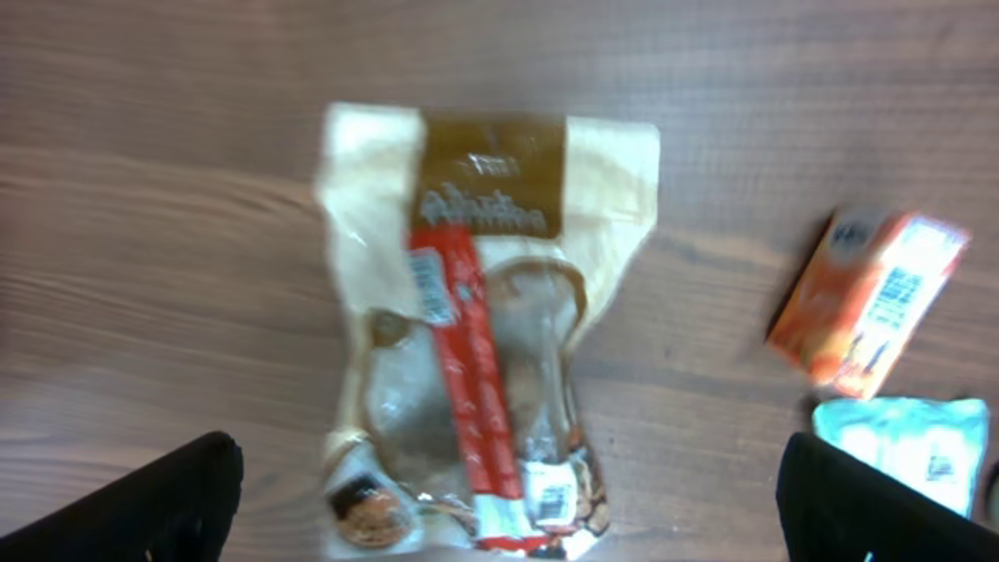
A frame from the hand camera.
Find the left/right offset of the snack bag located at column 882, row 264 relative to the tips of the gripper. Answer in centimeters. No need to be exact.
right by 15
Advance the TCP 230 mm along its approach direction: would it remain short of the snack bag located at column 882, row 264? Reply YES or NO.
NO
